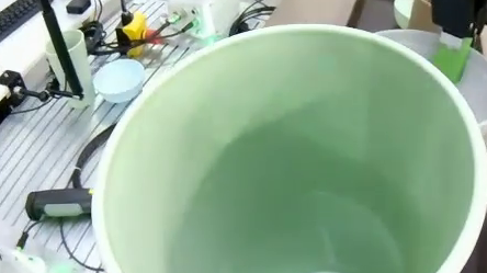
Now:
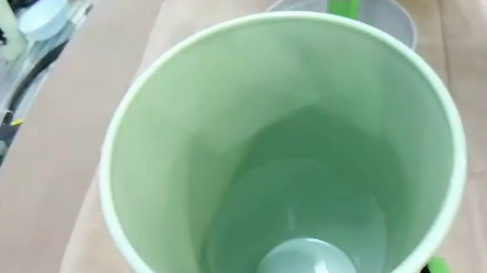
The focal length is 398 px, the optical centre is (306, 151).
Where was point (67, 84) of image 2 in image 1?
hidden
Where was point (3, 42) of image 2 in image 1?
[80, 97]
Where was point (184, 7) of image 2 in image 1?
hidden
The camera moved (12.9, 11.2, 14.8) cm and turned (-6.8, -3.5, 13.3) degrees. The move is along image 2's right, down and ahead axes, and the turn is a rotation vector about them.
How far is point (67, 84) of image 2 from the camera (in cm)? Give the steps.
In image 1: hidden, so can't triangulate
Depth ≈ 35.5 cm
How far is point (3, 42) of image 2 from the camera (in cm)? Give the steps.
In image 1: (80, 97)
Lens distortion: too large to triangulate
Depth ≈ 55.8 cm
